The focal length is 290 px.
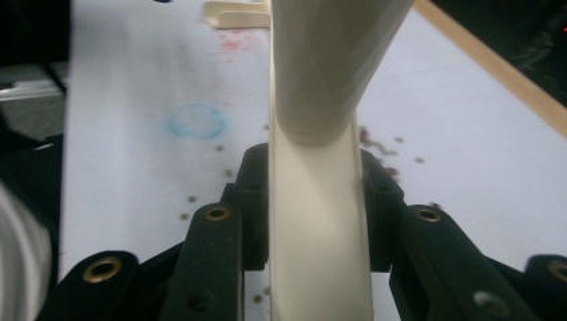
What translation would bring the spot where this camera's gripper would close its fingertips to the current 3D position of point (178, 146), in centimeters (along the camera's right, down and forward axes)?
(-9.8, -1.8, 13.5)

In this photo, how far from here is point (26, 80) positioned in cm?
118.5

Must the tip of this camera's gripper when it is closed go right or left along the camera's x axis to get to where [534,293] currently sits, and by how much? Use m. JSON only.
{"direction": "right", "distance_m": 0.041}

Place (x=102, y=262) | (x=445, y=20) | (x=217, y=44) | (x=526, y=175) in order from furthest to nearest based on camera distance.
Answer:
(x=445, y=20) → (x=217, y=44) → (x=526, y=175) → (x=102, y=262)

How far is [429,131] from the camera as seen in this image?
0.997 ft

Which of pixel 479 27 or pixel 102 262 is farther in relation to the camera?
pixel 479 27

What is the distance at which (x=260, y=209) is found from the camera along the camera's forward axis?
81 millimetres

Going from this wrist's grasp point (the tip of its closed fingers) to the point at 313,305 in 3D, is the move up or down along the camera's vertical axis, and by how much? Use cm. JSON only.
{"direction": "down", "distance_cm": 3.0}

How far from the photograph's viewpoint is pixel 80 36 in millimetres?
318

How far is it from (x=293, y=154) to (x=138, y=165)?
0.601 ft

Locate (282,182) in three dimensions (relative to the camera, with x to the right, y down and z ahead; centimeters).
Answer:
(0.0, 0.7, 8.7)

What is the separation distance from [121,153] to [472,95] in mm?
391

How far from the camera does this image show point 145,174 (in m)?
0.226

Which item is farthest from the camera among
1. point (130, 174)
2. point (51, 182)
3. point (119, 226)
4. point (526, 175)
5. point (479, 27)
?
point (479, 27)

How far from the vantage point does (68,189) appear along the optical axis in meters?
0.211

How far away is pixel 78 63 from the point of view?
292 mm

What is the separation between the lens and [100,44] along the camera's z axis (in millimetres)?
314

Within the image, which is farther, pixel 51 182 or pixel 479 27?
pixel 479 27

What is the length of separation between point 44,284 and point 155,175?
0.337 ft

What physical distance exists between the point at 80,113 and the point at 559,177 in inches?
18.19

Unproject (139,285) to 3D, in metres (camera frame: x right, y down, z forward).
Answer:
(-0.030, 0.026, 0.061)

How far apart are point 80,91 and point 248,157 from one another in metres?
0.254

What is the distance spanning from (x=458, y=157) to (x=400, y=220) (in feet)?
0.846

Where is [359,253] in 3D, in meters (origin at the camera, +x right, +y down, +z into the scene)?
(0.020, 0.025, 0.077)

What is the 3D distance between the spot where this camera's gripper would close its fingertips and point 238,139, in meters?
0.158

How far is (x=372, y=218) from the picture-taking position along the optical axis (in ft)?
0.265
